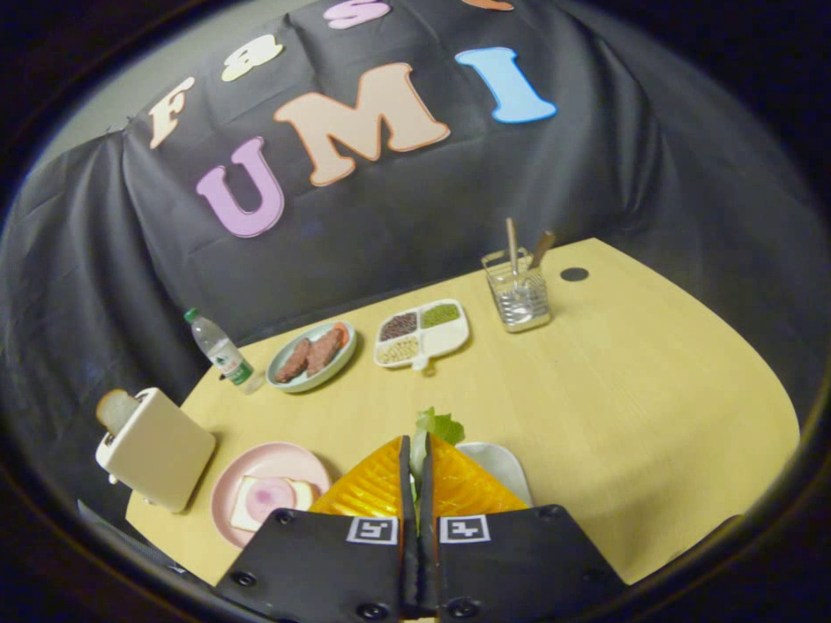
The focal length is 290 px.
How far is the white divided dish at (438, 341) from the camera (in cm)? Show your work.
Physical size ≈ 17.0 cm
Edge pixels: (373, 351), (468, 322)
Apparent size = √((468 − 373)² + (351 − 322)²) = 99 px
Depth = focal length × physical size / apparent size = 290 × 17.0 / 99 = 49.8 cm
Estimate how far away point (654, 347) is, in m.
0.284
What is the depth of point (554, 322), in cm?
41.3
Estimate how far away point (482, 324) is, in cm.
47.9
